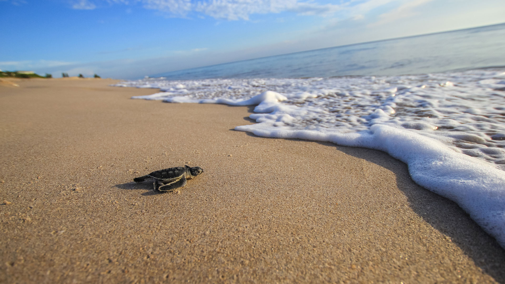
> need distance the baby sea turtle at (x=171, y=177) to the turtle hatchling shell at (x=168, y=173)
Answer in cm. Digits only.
0.6
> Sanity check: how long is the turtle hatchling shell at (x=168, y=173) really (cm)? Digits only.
4.1
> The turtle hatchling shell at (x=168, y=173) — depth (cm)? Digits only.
28.2
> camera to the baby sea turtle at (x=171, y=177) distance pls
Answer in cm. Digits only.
28.1
